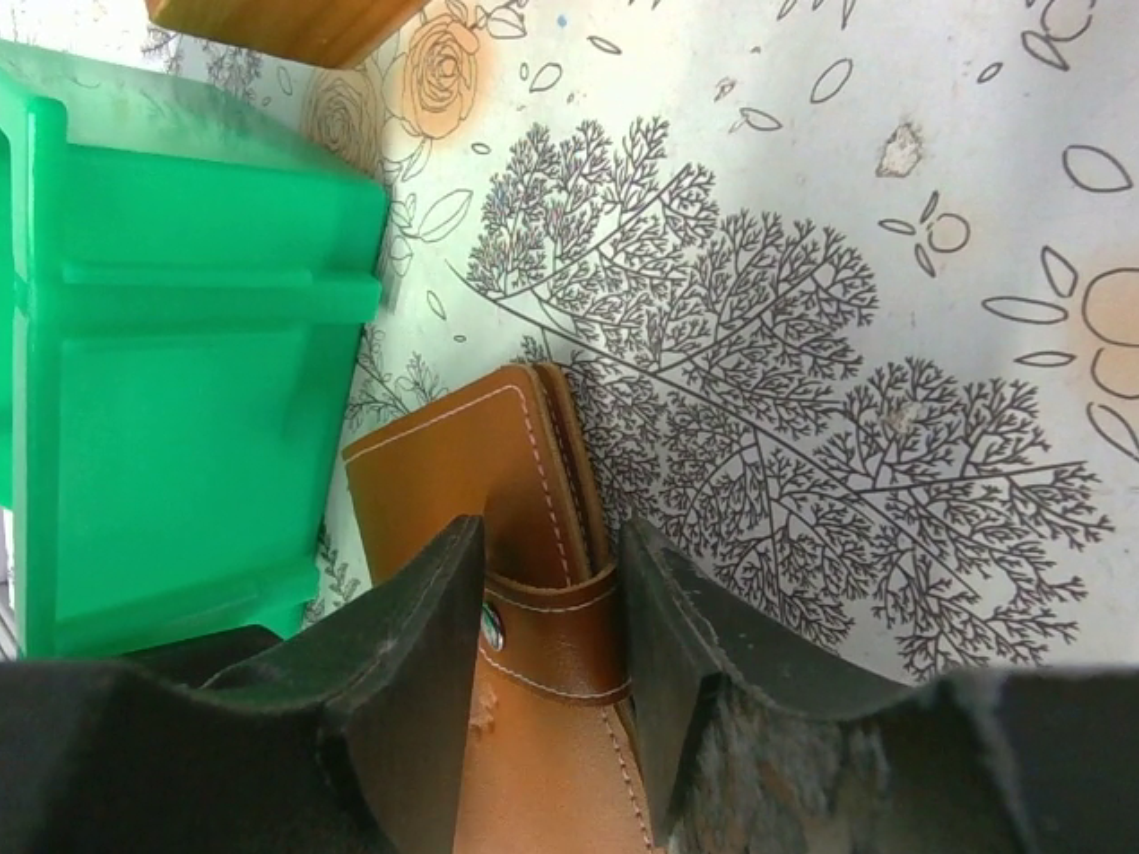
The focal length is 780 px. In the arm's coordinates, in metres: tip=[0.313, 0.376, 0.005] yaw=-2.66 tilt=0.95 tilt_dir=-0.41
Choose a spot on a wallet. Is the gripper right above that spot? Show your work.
Wallet: pixel (479, 456)
Spot straight below the gripper: (553, 534)
Offset right in the picture: about -0.015 m
Offset up in the picture: about 0.014 m
Picture right, in the arm's axes = (cos(yaw), sin(yaw)) = (cos(-2.66), sin(-2.66)) = (-0.886, -0.463)
Picture up, in the arm's axes = (-sin(yaw), cos(yaw)) = (0.463, -0.886)
Move = offset right * picture right + offset up * picture up = -0.015 * (-0.886, -0.463) + 0.014 * (0.463, -0.886) = (0.020, -0.005) m
New position = tip + move = (0.313, 0.376) + (0.020, -0.005) = (0.333, 0.371) m
Length of the move = sqrt(0.020^2 + (-0.005)^2) = 0.021 m
Lined up (within 0.02 m)? 0.021 >= 0.02, so no
